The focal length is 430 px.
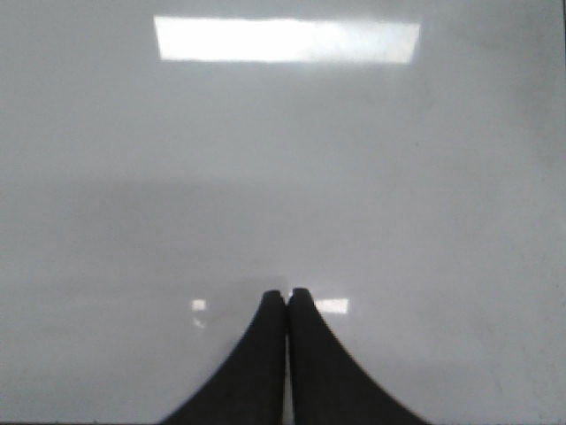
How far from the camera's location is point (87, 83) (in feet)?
0.527

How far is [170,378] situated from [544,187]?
159mm

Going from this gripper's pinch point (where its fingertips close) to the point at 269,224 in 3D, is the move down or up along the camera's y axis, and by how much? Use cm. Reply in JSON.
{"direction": "up", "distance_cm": 2.4}

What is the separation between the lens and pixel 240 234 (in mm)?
160

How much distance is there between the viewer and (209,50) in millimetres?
165

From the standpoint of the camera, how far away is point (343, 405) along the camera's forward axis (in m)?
0.065

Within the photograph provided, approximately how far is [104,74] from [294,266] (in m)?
0.100

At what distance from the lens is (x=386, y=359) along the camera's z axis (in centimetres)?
16.1

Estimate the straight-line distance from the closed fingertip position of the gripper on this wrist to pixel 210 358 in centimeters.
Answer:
5.3

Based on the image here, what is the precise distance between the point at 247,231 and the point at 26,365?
0.087 m

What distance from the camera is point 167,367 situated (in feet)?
0.504

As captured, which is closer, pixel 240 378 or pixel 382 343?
pixel 240 378

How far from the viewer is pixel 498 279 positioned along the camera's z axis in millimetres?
167

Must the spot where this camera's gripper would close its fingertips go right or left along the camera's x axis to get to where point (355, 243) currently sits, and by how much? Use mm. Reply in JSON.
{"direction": "right", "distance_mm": 25}

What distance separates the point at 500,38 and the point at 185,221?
14.4 cm

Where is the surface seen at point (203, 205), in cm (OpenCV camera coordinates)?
(-3.1, 0.1, 16.0)

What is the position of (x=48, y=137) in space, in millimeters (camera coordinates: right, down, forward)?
(-86, -24, 158)

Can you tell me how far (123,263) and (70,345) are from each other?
3.3cm

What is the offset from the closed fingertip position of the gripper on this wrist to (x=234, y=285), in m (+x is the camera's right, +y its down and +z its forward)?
(-0.020, -0.002, 0.041)

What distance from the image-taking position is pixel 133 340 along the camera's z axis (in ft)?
0.503

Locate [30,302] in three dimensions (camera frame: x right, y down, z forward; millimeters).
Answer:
(-89, 34, 152)

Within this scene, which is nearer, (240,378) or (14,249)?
(240,378)

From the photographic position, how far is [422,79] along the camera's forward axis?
172 millimetres

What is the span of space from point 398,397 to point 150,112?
0.139 meters

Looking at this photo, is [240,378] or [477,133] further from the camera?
[477,133]
